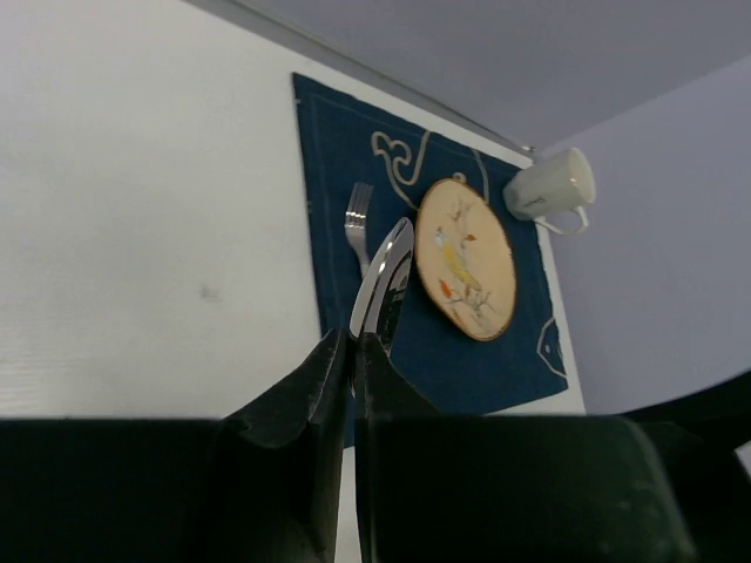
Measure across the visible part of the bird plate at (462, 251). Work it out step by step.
True size ≈ 20.0 cm
Edge pixels: (438, 182), (490, 339)
Size in pixels = √((490 - 438)² + (339 - 182)²) = 165 px
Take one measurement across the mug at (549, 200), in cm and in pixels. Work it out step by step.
True size ≈ 11.9 cm
Edge pixels: (516, 216), (594, 181)
Size in pixels = √((594 - 516)² + (216 - 181)²) = 85 px
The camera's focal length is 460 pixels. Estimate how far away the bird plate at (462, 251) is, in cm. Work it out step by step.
Depth = focal length × true size / size in pixels = 460 × 20.0 / 165 = 55.8 cm
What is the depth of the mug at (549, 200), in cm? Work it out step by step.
Depth = focal length × true size / size in pixels = 460 × 11.9 / 85 = 64.4 cm
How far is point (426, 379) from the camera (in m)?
0.486
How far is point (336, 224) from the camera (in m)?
0.447
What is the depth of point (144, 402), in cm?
29.8
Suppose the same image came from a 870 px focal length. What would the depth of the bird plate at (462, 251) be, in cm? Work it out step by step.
Depth = focal length × true size / size in pixels = 870 × 20.0 / 165 = 105.5 cm
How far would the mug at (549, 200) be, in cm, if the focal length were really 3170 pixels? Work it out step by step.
Depth = focal length × true size / size in pixels = 3170 × 11.9 / 85 = 443.8 cm
